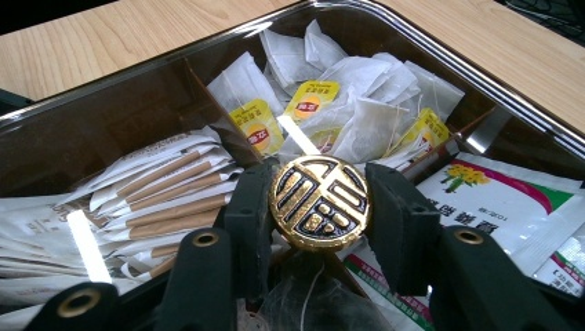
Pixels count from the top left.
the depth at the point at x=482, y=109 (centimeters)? 16.5
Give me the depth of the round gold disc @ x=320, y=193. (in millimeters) 93
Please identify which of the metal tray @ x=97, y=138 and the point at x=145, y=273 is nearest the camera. point at x=145, y=273
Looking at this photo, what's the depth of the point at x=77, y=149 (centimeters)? 16.7
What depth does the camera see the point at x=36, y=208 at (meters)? 0.143
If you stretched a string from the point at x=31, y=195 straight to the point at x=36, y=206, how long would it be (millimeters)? 28
